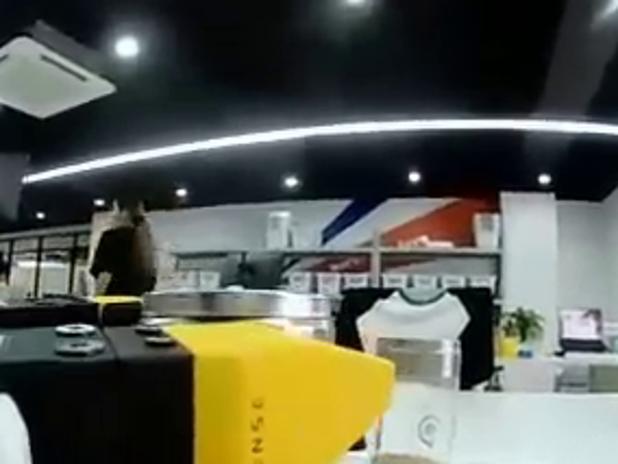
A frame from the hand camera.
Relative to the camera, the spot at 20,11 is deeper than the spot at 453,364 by 2.1 m.
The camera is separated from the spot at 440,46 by 3.1 m.
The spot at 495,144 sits 4.5 m from the camera.
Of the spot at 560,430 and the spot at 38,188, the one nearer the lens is the spot at 560,430.
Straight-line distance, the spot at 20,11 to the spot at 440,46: 2.9 m.
